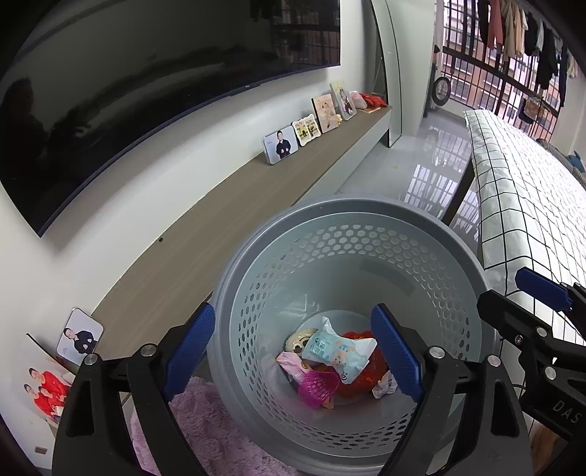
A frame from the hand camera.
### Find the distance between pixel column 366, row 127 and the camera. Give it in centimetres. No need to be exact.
109 cm

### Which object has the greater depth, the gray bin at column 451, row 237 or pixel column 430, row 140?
Pixel column 430, row 140

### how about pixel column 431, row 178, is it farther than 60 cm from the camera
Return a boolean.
True

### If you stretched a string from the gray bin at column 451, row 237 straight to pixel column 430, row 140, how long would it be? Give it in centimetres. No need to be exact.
231 cm

